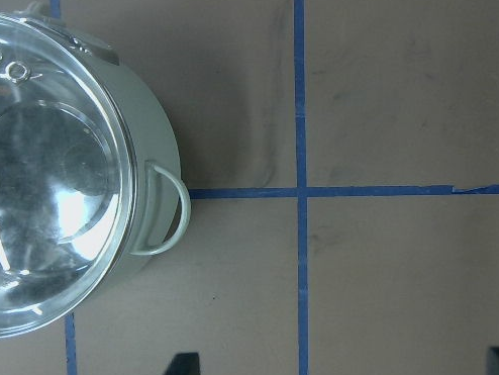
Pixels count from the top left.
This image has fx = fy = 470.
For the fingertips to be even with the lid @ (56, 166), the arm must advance 0.241m.
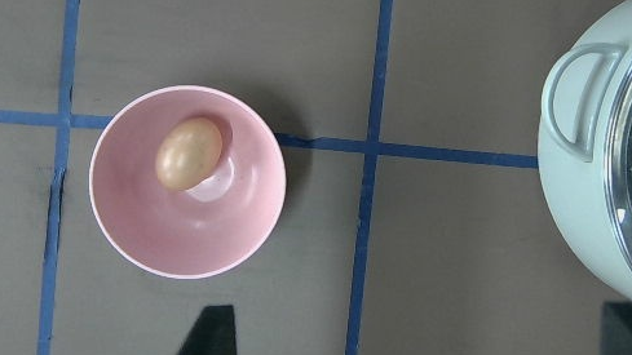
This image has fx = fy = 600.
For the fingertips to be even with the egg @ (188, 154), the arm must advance 0.277m.
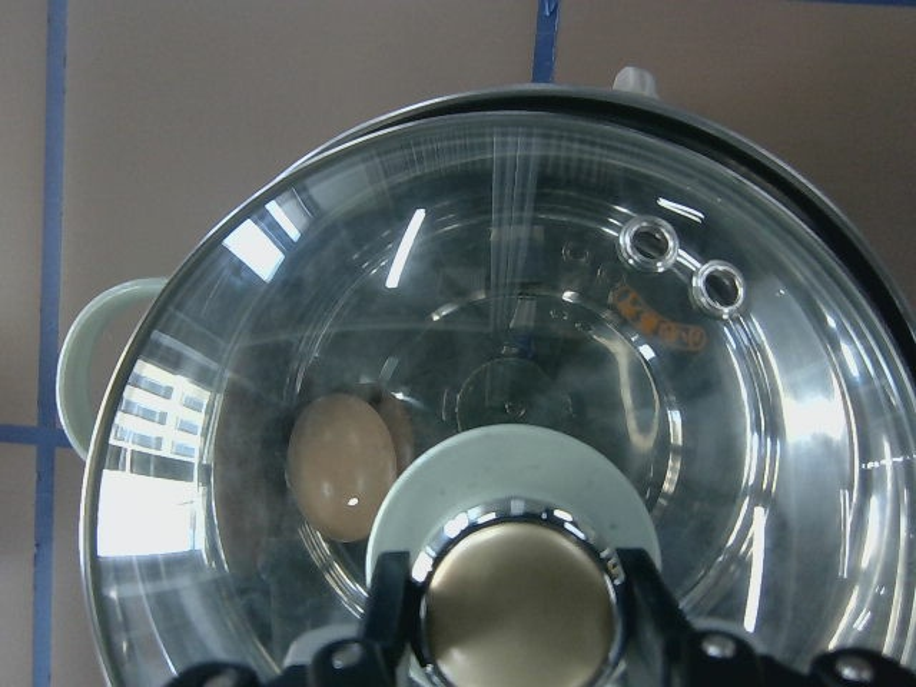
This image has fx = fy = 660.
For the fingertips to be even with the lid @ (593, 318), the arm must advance 0.117m.
